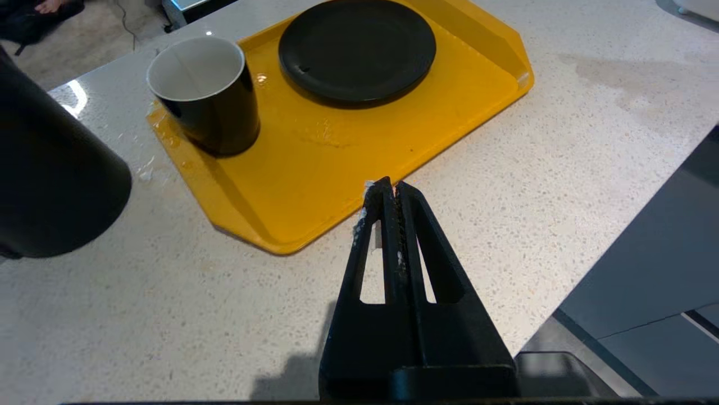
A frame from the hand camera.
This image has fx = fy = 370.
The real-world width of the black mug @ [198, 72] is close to 8.2cm.
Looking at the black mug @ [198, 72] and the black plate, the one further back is the black plate.
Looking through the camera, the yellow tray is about 38.3cm away.
